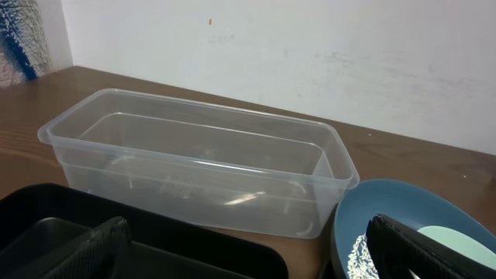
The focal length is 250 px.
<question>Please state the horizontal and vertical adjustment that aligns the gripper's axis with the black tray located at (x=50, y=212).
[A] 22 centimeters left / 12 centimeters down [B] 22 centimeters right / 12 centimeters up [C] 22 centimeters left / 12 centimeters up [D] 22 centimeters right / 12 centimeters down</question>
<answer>[A]</answer>
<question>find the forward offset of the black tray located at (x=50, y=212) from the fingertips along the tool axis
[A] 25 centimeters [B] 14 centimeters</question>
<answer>[B]</answer>
